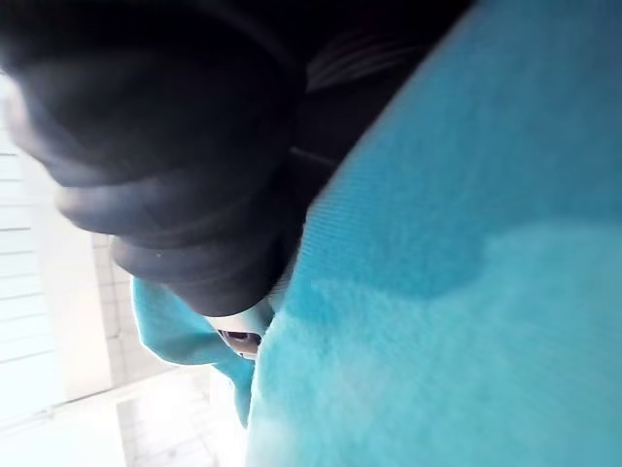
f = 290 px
what is distance of the cloth @ (x=457, y=292) to the camera
Give it in inches. Roughly is fine. Tell me briefly. Answer: The cloth @ (x=457, y=292) appears at a camera distance of 2 in.
How far do you reckon pixel (x=487, y=440) is from the cloth @ (x=457, y=292)? Give it in inches. Roughly is fine. Tell me briefly. Answer: The distance from pixel (x=487, y=440) to the cloth @ (x=457, y=292) is 1 in.
In this image, which is closer: pixel (x=68, y=128) or pixel (x=166, y=250)? Answer in a sentence. Answer: Measured from the camera, the closer of pixel (x=68, y=128) and pixel (x=166, y=250) is pixel (x=68, y=128).
Say the depth of pixel (x=307, y=393). Give it in inches. Roughly is fine. Tell me briefly. Answer: The camera depth at pixel (x=307, y=393) is 3 in.
